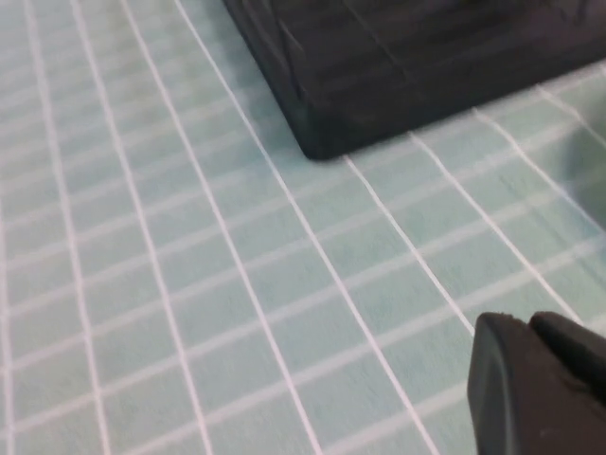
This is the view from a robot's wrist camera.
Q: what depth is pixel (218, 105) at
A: Roughly 47.1cm from the viewpoint.
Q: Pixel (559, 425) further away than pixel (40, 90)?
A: no
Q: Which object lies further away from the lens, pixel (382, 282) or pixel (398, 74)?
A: Pixel (398, 74) is deeper.
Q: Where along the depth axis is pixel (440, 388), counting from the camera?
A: Its depth is about 28.1cm.
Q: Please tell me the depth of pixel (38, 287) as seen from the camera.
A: Somewhere near 38.3cm.
